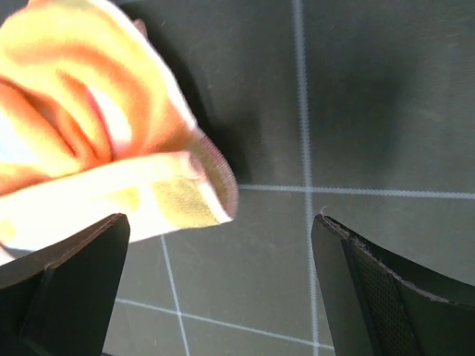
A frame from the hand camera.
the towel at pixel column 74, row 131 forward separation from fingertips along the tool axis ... 7.3 centimetres
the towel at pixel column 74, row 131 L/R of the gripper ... left
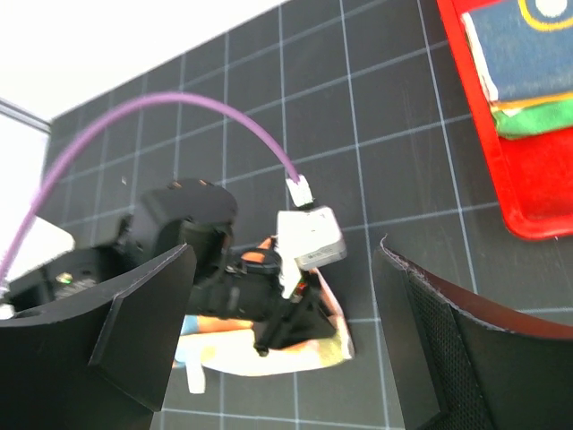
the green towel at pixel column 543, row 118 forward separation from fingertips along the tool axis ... 20.8 centimetres
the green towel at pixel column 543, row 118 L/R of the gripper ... right
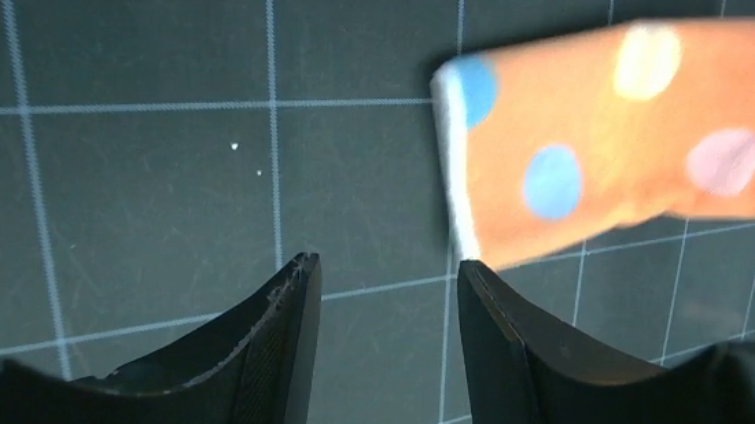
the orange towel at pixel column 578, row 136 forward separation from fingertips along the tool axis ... 15.2 centimetres
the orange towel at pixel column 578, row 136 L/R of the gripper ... right
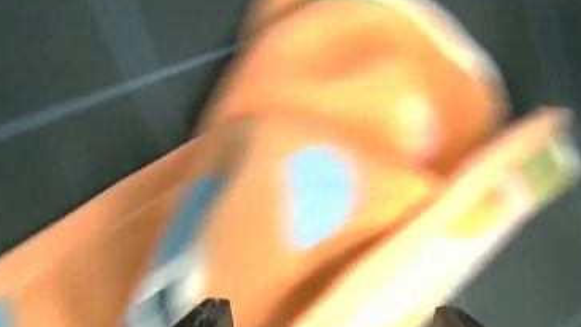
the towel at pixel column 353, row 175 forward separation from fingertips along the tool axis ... 10.5 centimetres
